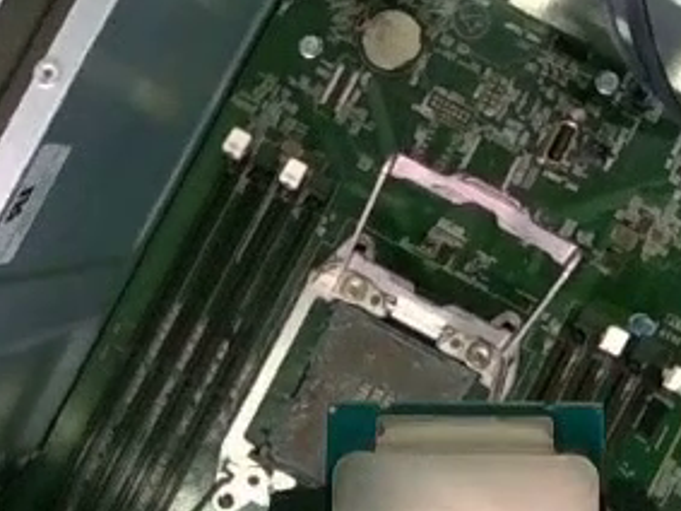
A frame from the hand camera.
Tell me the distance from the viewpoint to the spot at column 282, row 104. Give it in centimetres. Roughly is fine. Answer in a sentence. It's 32 cm away.
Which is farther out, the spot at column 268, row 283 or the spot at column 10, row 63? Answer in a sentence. It's the spot at column 268, row 283.
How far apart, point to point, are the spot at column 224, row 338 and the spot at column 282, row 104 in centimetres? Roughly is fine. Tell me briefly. Approximately 8 cm.
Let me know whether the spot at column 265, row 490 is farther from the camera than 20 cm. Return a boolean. true
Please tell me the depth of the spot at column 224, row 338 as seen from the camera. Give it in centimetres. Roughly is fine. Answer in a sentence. That's 33 cm.
